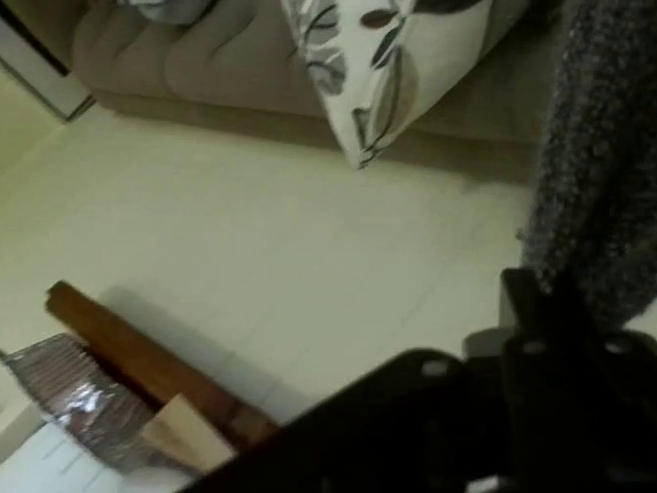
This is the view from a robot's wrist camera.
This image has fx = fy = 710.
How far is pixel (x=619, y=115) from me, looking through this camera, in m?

I'd say 0.14 meters.

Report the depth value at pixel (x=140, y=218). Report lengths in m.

The depth is 1.09 meters.

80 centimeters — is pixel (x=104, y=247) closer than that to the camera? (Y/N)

N

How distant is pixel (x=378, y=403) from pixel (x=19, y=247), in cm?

Roughly 122 centimeters in a straight line.

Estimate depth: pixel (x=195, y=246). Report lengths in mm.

Depth: 958 millimeters.

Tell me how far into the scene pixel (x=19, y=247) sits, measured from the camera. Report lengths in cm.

The camera is 122 centimeters from pixel (x=19, y=247).

